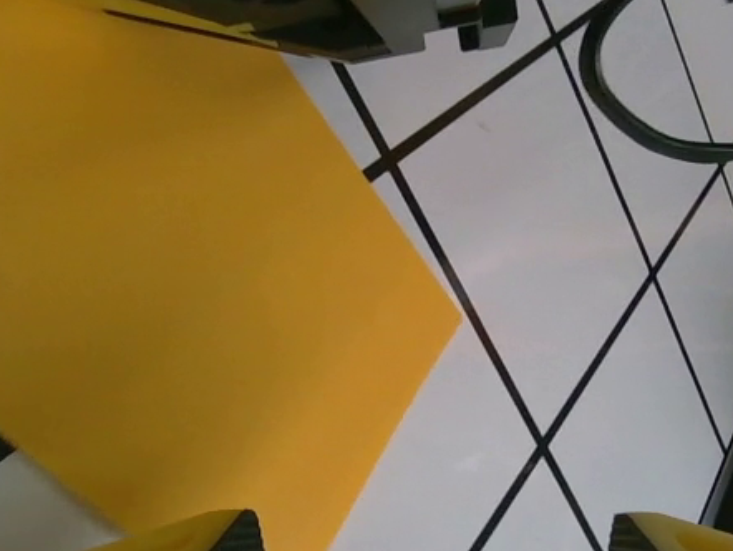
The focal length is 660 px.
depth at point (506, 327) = 19.5 cm
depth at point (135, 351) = 12.6 cm
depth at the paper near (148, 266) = 13.0 cm
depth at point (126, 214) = 12.9 cm
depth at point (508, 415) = 19.1 cm
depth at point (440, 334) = 17.7 cm
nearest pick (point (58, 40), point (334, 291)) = point (58, 40)
